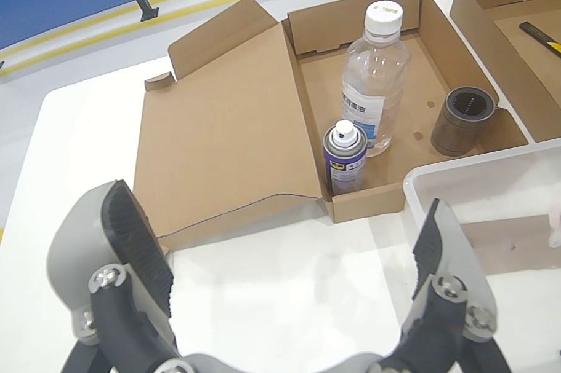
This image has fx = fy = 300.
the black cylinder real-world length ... 8.3 centimeters
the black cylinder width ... 5.0 centimeters
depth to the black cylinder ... 31.1 centimeters
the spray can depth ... 28.9 centimeters
